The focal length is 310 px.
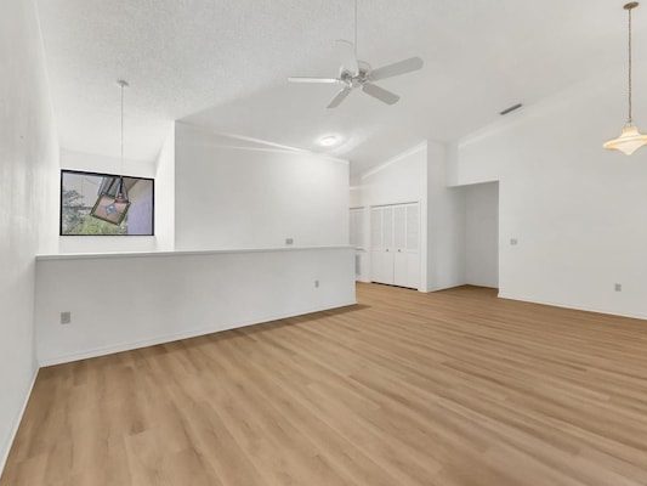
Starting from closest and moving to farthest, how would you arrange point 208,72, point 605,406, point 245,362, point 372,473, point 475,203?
point 372,473 < point 605,406 < point 245,362 < point 208,72 < point 475,203

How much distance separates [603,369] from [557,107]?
15.2 feet

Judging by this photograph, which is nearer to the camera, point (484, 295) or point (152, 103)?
point (152, 103)

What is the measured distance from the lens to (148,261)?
136 inches

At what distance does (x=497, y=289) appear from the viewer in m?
7.01

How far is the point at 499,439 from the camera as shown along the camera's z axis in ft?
5.93

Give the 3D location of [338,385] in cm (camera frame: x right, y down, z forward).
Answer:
(12, 113, 248)

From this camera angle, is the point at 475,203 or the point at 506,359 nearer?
the point at 506,359

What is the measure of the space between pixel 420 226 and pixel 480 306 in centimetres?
219

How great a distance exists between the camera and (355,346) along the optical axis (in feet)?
11.0

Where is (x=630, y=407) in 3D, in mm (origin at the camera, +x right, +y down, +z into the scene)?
(2126, 1136, 2124)

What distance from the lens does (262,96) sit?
4.40 meters

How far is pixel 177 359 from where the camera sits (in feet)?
10.0

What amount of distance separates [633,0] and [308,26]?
3659mm

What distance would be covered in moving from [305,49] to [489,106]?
382 cm

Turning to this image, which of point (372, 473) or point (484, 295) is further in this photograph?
point (484, 295)

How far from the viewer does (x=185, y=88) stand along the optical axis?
3927mm

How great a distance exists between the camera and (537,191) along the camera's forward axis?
18.5ft

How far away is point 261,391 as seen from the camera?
2395 millimetres

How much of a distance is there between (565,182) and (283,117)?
16.1 ft

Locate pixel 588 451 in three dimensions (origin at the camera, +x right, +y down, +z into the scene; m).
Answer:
(1.46, 1.14, 1.70)

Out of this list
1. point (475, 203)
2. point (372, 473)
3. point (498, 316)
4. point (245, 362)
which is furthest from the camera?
point (475, 203)

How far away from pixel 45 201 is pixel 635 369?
20.7 ft
